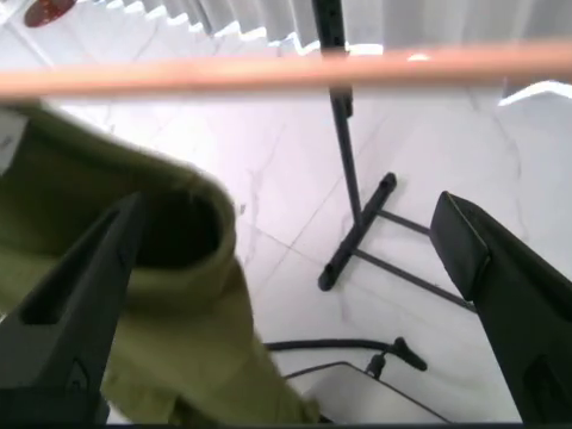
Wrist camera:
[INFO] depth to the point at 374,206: 115.0 centimetres
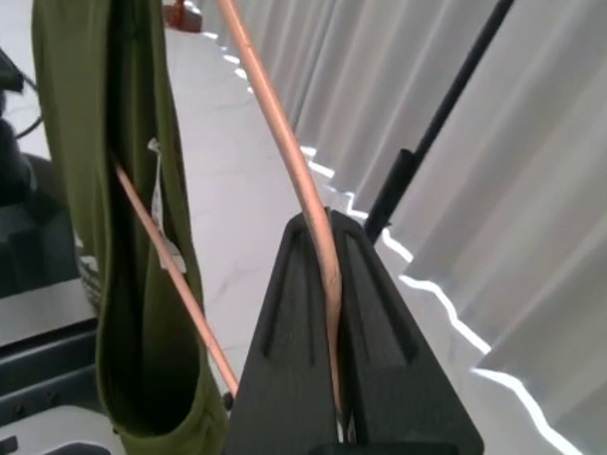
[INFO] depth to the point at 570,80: 126.3 centimetres
